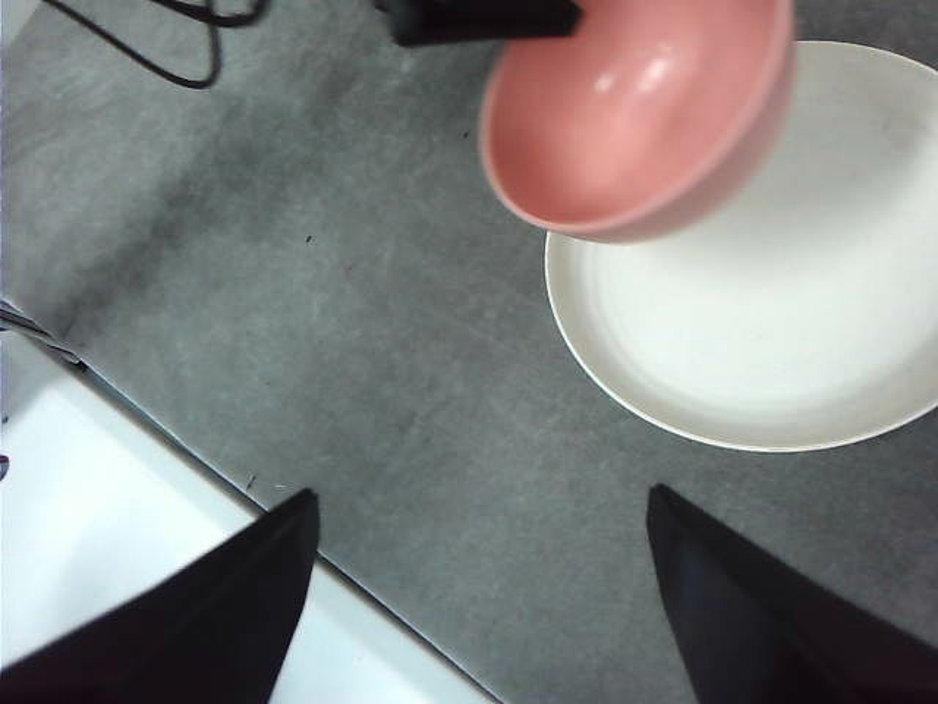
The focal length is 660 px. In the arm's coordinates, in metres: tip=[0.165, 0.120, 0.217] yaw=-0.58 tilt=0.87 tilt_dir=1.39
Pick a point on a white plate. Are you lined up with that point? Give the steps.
White plate: at (762, 310)
Spot straight below the gripper: (664, 583)
Offset right in the image ~ 0.058 m
Offset up in the image ~ 0.117 m
Image right, in the arm's axes = (cos(yaw), sin(yaw)) = (cos(-0.58), sin(-0.58)) = (0.836, -0.548)
Image up, in the arm's axes = (-sin(yaw), cos(yaw)) = (0.548, 0.836)
Move = offset right * image right + offset up * image up = 0.058 * (0.836, -0.548) + 0.117 * (0.548, 0.836) = (0.113, 0.066) m
New position = tip + move = (0.165, 0.120) + (0.113, 0.066) = (0.278, 0.186) m
Length of the move = sqrt(0.113**2 + 0.066**2) = 0.131 m
Lined up (within 0.02 m)? 0.131 >= 0.02, so no
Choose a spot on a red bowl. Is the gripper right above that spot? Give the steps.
Red bowl: at (632, 119)
Spot straight below the gripper: (664, 583)
Offset right in the image ~ 0.018 m (measured in the arm's xy plane; from this camera angle, the point appears left of the landing spot)
Offset up in the image ~ 0.186 m
Image right, in the arm's axes = (cos(yaw), sin(yaw)) = (cos(-0.58), sin(-0.58)) = (0.836, -0.548)
Image up, in the arm's axes = (-sin(yaw), cos(yaw)) = (0.548, 0.836)
Move = offset right * image right + offset up * image up = 0.018 * (0.836, -0.548) + 0.186 * (0.548, 0.836) = (0.117, 0.146) m
New position = tip + move = (0.165, 0.120) + (0.117, 0.146) = (0.282, 0.266) m
Length of the move = sqrt(0.117**2 + 0.146**2) = 0.187 m
Lined up (within 0.02 m)? 0.187 >= 0.02, so no
